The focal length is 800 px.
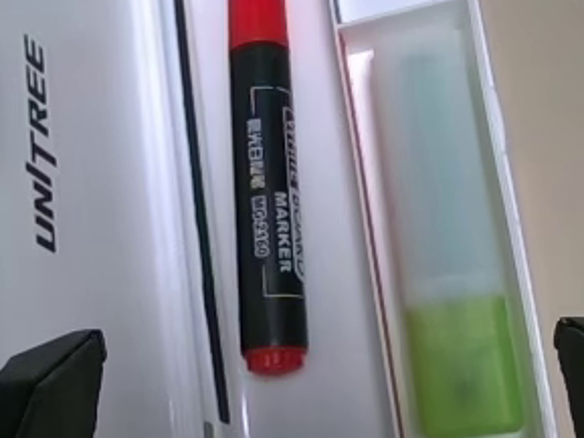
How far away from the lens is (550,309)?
20.8cm

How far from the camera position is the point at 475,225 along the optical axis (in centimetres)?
21.3

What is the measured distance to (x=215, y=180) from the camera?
0.774 ft

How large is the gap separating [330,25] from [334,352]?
0.098 metres

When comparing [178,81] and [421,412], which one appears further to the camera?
[178,81]

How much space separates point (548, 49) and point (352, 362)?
0.103m

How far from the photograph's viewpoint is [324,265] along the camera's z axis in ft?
0.731

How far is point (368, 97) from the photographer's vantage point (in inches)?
9.23

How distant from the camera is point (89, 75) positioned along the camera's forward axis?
21.6cm

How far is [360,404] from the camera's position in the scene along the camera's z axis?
209 mm

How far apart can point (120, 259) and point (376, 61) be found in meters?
0.093

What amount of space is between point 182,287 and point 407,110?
8.0 cm

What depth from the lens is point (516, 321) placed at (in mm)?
201

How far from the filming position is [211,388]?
209 mm

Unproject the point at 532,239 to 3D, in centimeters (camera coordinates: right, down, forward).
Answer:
(6.4, 0.6, 21.5)

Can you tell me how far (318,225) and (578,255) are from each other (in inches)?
2.75

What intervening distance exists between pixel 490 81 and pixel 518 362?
0.078 m

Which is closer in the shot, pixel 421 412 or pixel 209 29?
pixel 421 412

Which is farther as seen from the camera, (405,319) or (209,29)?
(209,29)

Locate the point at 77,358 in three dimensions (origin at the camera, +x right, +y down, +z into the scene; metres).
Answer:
(-0.031, 0.020, 0.113)

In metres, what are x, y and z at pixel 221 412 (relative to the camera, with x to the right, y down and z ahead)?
(-0.019, 0.052, 0.208)
